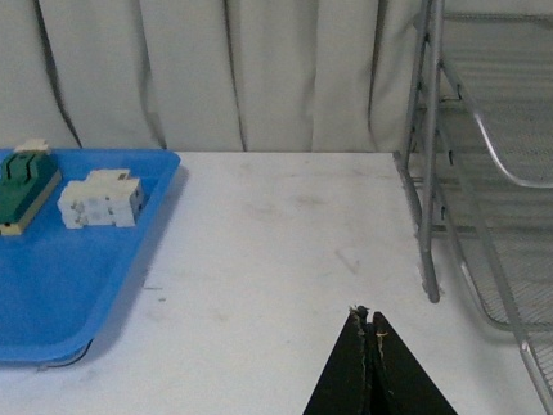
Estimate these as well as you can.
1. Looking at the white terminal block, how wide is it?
9 cm
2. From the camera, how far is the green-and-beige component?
57 cm
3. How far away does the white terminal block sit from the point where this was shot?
55 cm
